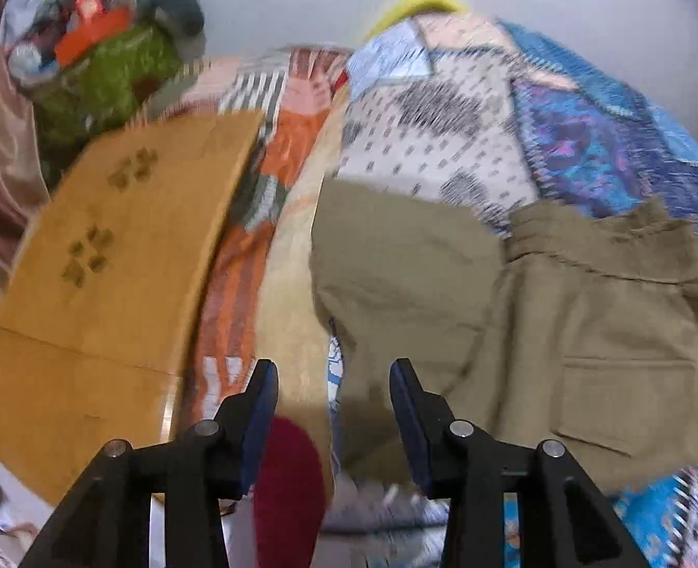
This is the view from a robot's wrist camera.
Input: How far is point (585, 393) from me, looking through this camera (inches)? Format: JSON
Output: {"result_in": 5.1}
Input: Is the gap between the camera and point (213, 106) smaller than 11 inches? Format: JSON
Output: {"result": false}
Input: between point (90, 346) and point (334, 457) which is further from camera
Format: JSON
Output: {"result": "point (90, 346)"}
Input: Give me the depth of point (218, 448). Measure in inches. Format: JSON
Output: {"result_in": 2.8}
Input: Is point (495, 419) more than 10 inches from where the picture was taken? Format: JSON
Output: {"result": false}
